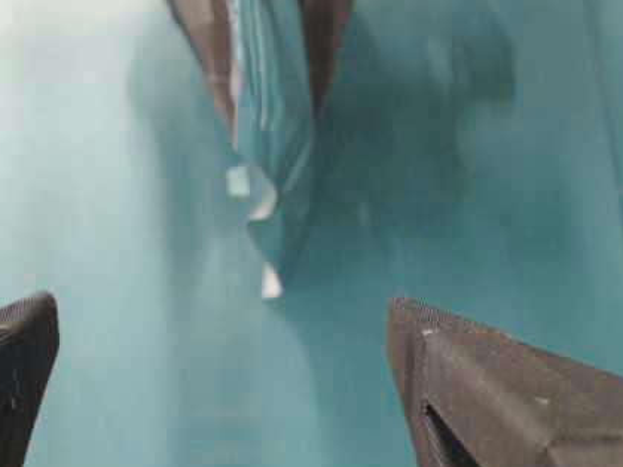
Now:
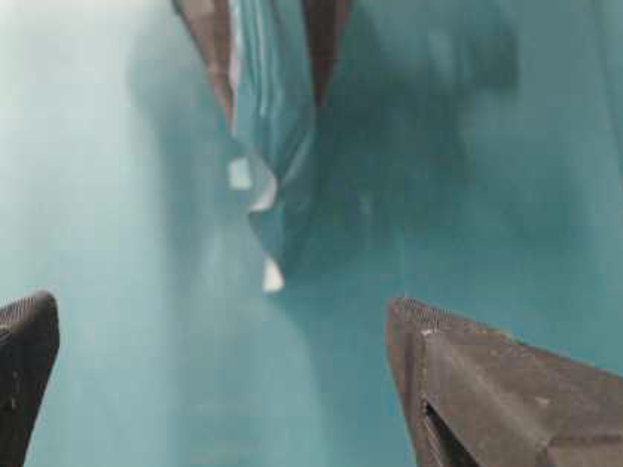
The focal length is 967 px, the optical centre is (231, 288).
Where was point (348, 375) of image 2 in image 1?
[346, 380]
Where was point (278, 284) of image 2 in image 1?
[277, 291]
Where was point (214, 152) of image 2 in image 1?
[213, 161]
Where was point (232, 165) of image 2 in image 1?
[231, 173]
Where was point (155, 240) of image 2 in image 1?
[155, 245]
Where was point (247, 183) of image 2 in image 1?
[246, 190]
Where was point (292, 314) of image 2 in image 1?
[291, 320]
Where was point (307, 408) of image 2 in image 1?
[305, 412]
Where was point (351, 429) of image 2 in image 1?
[349, 433]
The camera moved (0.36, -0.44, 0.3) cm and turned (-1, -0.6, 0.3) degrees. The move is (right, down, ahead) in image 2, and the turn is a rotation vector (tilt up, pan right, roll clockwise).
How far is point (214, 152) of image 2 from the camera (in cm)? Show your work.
Match in image 1: (213, 161)
Lens distortion: small
With the camera's turn undone = (213, 161) rotated by (1, 0.6, -0.3) degrees = (222, 144)
Disparity in x = 222 - 214 = 8 px, too small to triangulate
Depth by eye ≈ 40.3 cm
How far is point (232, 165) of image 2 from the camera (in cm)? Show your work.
Match in image 1: (231, 173)
Lens distortion: small
With the camera's turn undone = (231, 173) rotated by (1, 0.6, -0.3) degrees = (240, 156)
Disparity in y = 156 - 165 = -9 px, too small to triangulate
Depth by eye ≈ 40.1 cm
